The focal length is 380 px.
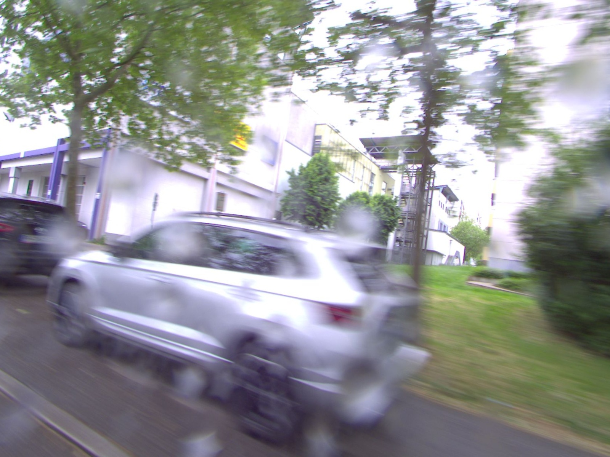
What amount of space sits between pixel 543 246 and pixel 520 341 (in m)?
2.37

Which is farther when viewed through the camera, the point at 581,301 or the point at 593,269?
the point at 593,269

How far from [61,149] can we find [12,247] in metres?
21.2

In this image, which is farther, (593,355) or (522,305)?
(522,305)

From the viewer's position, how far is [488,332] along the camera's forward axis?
7901 mm

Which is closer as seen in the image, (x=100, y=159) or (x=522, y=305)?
(x=522, y=305)

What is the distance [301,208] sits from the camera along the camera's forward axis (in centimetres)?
3111

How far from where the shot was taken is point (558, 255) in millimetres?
8447

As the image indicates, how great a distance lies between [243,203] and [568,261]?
76.7 feet

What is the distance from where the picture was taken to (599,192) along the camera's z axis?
9419 mm

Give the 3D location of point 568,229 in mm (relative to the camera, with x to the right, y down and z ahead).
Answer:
(5854, 29, 8482)

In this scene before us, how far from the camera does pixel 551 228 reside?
902 cm

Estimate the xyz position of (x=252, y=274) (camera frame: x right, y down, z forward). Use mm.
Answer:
(-406, 345, 2914)

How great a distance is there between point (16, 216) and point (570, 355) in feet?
32.7

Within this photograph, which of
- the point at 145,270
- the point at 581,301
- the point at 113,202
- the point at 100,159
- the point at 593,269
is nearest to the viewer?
the point at 145,270

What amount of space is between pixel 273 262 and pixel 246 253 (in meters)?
0.23

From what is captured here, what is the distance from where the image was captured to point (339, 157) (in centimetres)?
816

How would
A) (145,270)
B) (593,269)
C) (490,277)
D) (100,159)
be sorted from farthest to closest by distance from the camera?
(490,277)
(100,159)
(593,269)
(145,270)

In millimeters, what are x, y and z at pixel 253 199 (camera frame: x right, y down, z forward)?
(-4127, -2238, 30091)

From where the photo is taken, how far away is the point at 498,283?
22.9m

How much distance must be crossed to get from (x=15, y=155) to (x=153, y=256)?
3368cm

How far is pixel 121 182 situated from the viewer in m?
22.6

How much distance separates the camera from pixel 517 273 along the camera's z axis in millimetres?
24311
